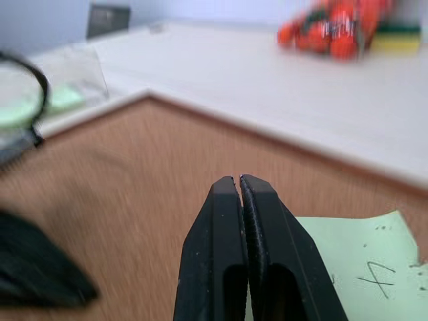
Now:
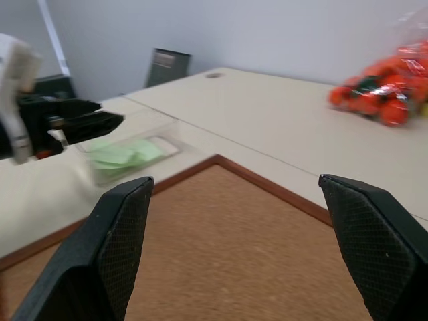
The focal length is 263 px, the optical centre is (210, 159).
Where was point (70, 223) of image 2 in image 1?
out of view
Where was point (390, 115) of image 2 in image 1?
[339, 49]
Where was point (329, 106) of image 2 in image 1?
[277, 47]
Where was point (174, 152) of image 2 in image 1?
[98, 95]
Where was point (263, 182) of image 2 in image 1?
[199, 112]
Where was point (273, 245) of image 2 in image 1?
[206, 173]
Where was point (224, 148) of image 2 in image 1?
[159, 88]
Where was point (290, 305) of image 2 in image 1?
hidden
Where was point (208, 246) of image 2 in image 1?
[123, 181]
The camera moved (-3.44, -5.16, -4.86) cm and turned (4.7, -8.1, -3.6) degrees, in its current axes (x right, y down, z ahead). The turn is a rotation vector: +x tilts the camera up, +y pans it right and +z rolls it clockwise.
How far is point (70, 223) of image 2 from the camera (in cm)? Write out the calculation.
Same point in image 1: out of view, so can't triangulate
Estimated depth ≈ 29.7 cm
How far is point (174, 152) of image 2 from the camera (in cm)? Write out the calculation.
Same point in image 1: (98, 95)
Lens distortion: small
With the camera's turn undone = (98, 95) rotated by (-4.7, 8.1, 3.6) degrees = (144, 115)
Shift in y = 115 − 152 = -37 px
Pixels from centre = 115 − 159 = -44 px
Depth = (focal length × move down − pixels from centre × move ahead) / shift = (263 × (-5.16) − (-44) × (-4.86)) / (-37) = (-1357.08 − 213.84) / (-37) = -1570.92 / (-37) = 42.5 cm
